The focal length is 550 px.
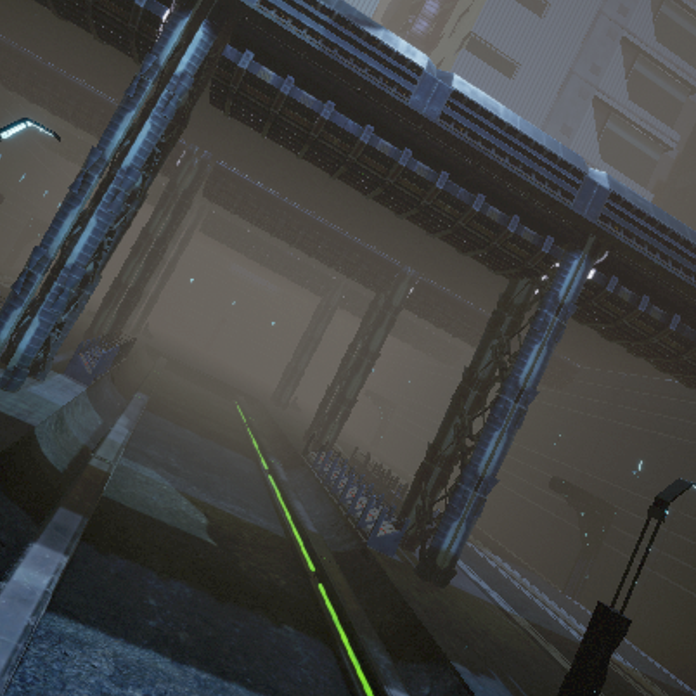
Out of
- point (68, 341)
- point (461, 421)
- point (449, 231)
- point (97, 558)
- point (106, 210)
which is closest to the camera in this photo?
point (97, 558)

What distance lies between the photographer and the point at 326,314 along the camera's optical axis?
46.7 m

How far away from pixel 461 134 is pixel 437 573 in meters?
13.2

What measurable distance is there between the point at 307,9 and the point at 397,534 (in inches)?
626

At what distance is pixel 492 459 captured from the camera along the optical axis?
697 inches

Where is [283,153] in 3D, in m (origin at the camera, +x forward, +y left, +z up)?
(23.80, 2.94, 8.72)

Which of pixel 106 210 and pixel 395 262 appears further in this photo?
pixel 395 262

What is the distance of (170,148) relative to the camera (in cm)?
1690

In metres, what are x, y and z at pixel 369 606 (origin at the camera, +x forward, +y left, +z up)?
(15.15, -0.49, -6.66)

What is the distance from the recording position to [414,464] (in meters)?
49.6

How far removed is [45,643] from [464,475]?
12361 mm

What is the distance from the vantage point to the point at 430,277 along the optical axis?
107 feet

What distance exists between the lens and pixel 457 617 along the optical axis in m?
15.8

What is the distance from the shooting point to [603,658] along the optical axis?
12250 millimetres

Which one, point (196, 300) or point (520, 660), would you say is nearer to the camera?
point (520, 660)

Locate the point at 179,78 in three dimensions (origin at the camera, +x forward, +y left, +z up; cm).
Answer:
(1435, 466, 743)

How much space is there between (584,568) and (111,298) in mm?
27256

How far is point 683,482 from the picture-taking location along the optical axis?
42.2ft

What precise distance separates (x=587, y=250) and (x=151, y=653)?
1625 cm

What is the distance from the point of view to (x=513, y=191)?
56.1ft

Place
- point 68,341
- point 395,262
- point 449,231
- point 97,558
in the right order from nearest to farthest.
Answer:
point 97,558 → point 449,231 → point 68,341 → point 395,262

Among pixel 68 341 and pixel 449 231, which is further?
pixel 68 341

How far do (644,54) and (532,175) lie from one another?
1669 inches
